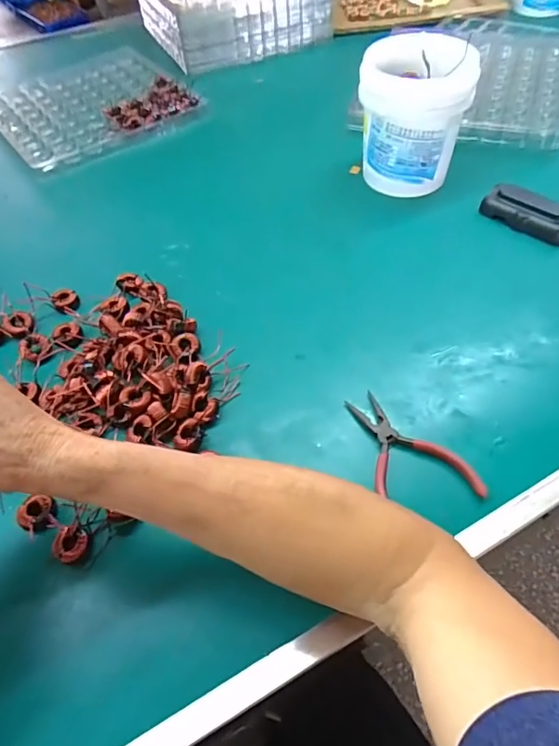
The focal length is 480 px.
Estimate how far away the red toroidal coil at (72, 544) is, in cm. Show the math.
Edge pixels: (72, 524), (72, 564)
True size ~ 3.0 cm
Apparent size = 564 - 524 = 40 px
Distance = focal length * true size / apparent size = 480 * 3.0 / 40 = 36.0 cm
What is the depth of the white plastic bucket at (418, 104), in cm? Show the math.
Edge pixels: (420, 30), (420, 196)
True size ~ 19.9 cm
Apparent size = 196 - 30 = 166 px
Distance = focal length * true size / apparent size = 480 * 19.9 / 166 = 57.5 cm
